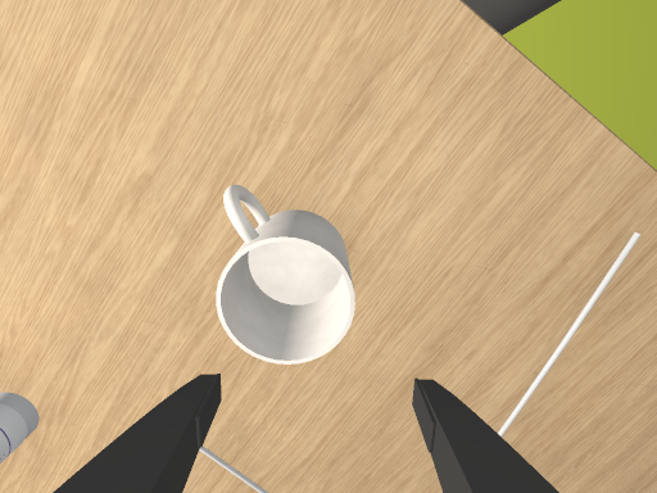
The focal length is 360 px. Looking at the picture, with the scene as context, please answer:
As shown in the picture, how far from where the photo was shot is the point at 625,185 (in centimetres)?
30.3

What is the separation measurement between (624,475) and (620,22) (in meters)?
1.117

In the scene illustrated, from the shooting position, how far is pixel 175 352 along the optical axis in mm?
345

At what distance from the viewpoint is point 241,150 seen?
293 mm

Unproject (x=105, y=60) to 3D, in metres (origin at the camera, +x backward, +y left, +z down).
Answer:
(-0.274, 0.168, -0.140)

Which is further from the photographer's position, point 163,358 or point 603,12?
point 603,12

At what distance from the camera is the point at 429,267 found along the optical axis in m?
0.323

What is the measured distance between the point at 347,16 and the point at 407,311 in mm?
246

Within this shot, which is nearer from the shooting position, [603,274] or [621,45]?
[603,274]

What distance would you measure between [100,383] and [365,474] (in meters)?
0.285

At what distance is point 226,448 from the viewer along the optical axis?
377mm

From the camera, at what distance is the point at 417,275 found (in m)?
0.325

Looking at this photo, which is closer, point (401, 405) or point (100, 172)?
point (100, 172)

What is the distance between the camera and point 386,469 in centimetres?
38.6

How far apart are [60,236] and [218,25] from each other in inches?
8.65

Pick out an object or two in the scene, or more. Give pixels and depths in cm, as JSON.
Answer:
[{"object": "mug", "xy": [285, 284], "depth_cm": 32.2}]

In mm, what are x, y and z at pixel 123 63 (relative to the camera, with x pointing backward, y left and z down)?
(-275, 155, -138)

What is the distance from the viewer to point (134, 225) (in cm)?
31.0
